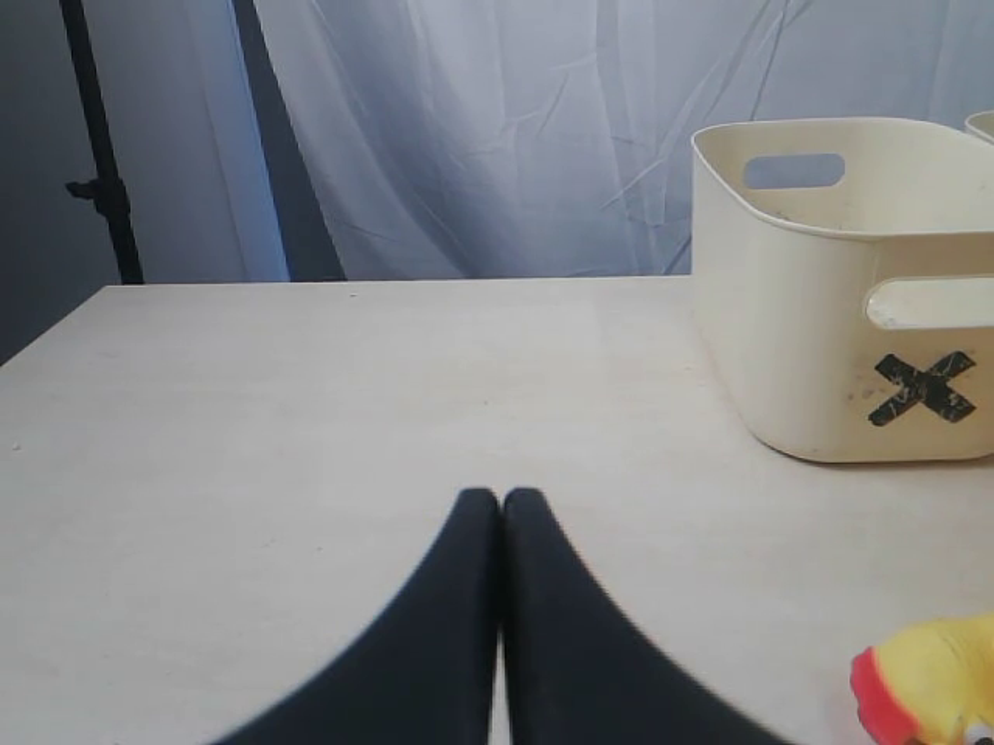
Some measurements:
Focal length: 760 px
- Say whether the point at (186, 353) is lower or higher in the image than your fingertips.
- In the image, the point at (186, 353) appears higher than the fingertips.
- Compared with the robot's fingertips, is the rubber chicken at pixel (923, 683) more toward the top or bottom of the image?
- The rubber chicken at pixel (923, 683) is closer to the bottom edge than the robot's fingertips.
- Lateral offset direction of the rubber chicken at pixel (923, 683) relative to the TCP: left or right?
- I'm going with right.
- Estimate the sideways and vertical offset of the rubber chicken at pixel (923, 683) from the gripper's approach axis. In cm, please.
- It's 15.3 cm right and 14.3 cm down.
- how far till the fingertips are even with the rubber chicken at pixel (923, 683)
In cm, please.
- Estimated 11.7 cm.
